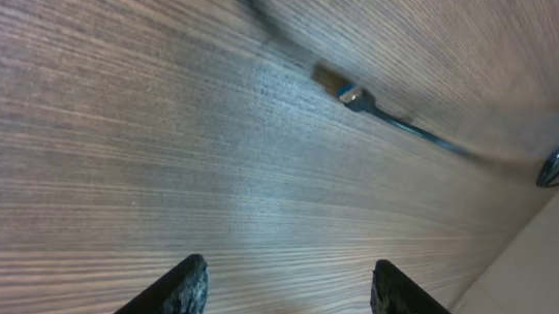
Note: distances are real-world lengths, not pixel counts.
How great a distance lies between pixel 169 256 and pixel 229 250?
0.042m

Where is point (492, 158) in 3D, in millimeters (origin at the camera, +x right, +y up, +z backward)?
(257, -2, -391)

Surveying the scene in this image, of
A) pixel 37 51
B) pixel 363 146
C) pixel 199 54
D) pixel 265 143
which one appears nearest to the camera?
pixel 37 51

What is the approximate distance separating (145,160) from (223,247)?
0.093 meters

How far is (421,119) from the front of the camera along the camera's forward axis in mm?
264

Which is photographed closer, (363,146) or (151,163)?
(151,163)

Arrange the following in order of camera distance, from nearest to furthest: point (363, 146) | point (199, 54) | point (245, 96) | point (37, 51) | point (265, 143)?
1. point (37, 51)
2. point (199, 54)
3. point (245, 96)
4. point (265, 143)
5. point (363, 146)

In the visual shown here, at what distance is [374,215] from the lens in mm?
317

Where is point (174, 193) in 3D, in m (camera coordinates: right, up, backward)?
(-0.056, -0.020, -0.182)

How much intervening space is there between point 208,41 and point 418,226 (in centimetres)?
34.4

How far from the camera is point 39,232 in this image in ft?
0.513

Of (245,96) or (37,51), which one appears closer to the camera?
(37,51)

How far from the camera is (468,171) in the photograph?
37.6 cm

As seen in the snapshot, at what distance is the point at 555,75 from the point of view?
0.350 metres

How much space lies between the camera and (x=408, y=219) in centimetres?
36.5

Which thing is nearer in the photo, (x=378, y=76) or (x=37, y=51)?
(x=37, y=51)

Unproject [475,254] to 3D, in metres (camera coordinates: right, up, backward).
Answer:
(0.385, -0.192, -0.637)

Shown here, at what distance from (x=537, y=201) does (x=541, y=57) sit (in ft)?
1.556

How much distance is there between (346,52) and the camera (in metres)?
0.186

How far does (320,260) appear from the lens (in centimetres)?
31.4

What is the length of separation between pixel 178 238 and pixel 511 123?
0.369 m

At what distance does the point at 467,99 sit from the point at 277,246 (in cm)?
20.5

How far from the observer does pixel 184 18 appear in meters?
0.135
